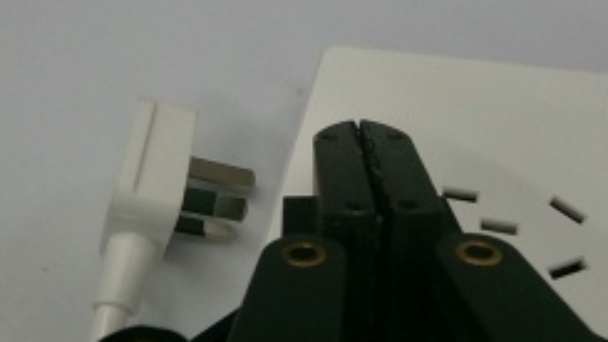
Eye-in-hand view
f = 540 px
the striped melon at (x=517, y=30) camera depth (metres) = striped melon not found
the power strip at (x=529, y=142) camera range (metres) = 0.129
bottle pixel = bottle not visible
pixel (x=33, y=224) distance to camera (metres) = 0.164
line length pixel (x=564, y=249) to pixel (x=160, y=132) (metres) = 0.096
